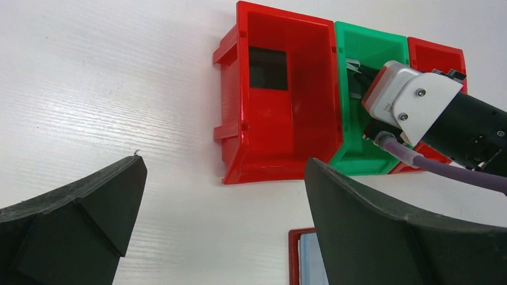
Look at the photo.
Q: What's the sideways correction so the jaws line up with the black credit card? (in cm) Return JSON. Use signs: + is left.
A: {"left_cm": -4.8}
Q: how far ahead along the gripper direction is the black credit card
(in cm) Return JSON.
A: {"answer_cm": 21.5}
